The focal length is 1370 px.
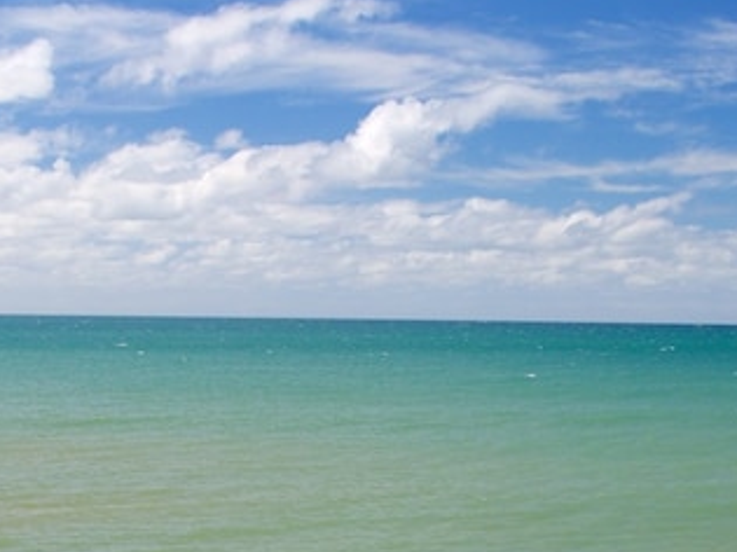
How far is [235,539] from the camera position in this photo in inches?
611

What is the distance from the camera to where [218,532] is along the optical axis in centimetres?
1595

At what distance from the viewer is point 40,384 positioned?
47.4 meters

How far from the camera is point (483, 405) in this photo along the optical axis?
39530 mm

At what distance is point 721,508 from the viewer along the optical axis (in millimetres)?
18525

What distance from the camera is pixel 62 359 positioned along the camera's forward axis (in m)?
75.3

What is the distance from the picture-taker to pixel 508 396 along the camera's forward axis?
4455 centimetres
